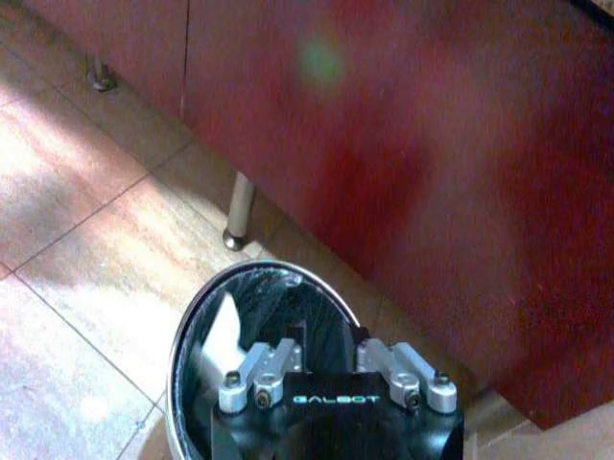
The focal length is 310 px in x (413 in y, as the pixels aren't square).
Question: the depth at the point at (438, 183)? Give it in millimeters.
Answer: 418 millimeters.

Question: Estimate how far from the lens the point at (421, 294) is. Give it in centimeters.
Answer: 50.2 centimeters.

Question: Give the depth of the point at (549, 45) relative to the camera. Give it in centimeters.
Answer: 31.6 centimeters.

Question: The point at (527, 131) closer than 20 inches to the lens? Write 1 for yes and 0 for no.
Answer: 1

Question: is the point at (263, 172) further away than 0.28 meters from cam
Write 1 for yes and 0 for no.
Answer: 1

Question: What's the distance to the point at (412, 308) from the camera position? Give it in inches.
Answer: 20.5 inches.

